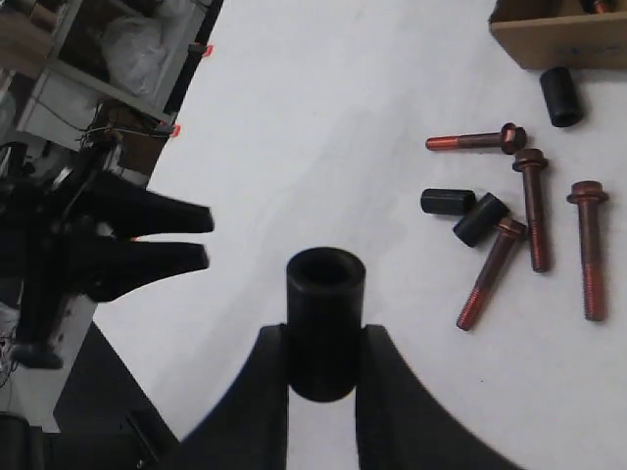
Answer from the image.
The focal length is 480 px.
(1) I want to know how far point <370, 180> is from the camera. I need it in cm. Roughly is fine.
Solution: Around 39 cm
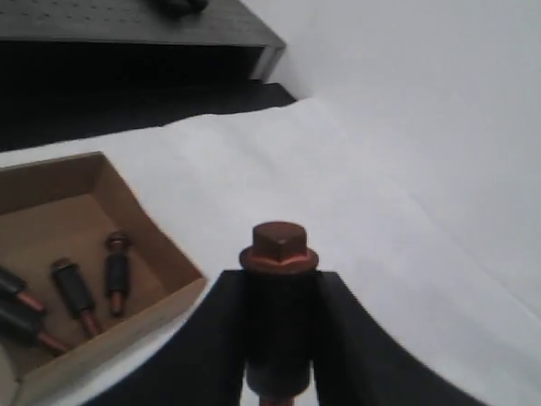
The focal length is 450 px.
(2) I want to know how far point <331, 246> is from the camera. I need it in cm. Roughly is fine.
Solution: Around 54 cm
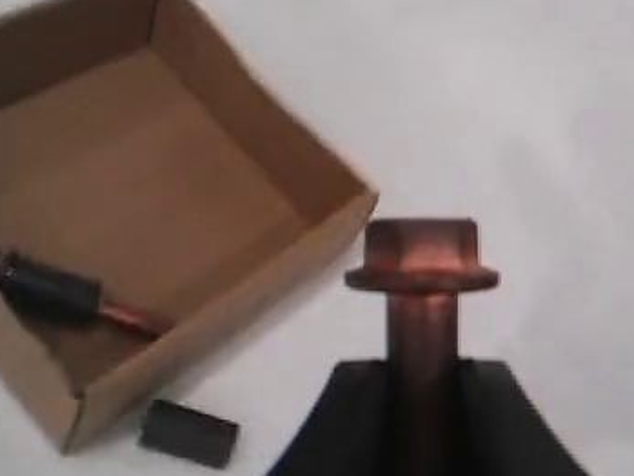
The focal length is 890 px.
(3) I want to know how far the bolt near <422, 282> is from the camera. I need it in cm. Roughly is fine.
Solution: Around 11 cm
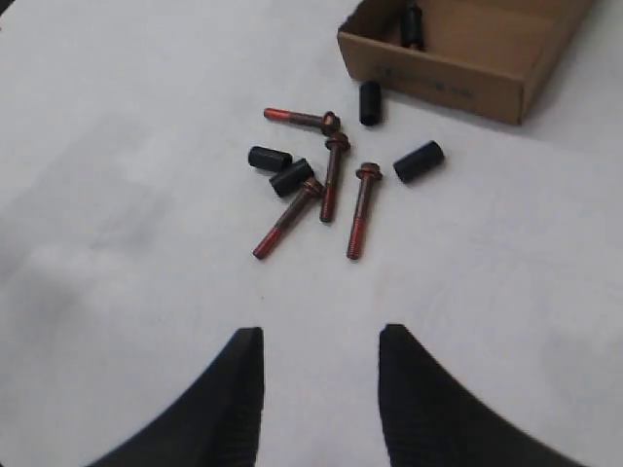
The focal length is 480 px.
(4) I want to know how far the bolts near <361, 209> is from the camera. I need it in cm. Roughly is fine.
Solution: Around 35 cm
